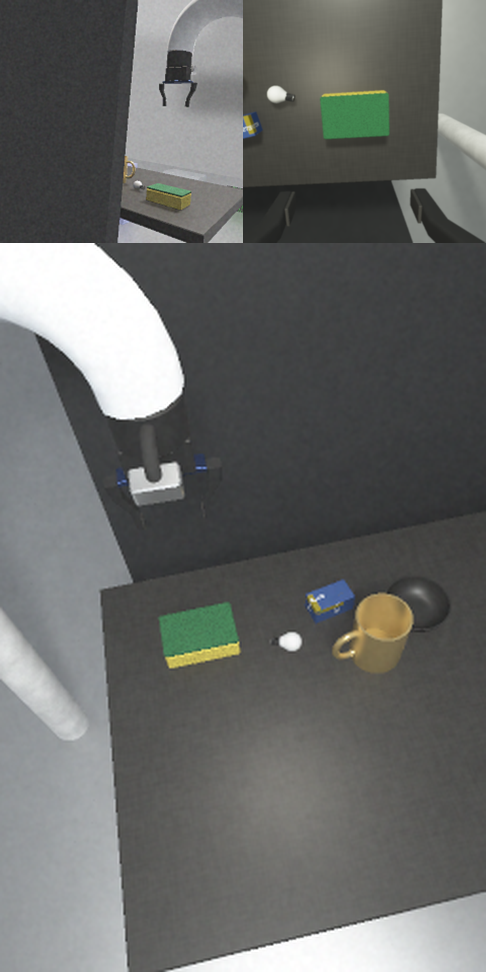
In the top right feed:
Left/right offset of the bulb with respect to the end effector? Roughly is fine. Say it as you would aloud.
left: twelve centimetres

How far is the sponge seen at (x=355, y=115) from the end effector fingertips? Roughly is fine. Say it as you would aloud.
twenty-four centimetres

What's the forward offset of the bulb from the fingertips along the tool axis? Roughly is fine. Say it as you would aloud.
twenty-six centimetres

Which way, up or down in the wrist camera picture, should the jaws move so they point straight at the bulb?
up

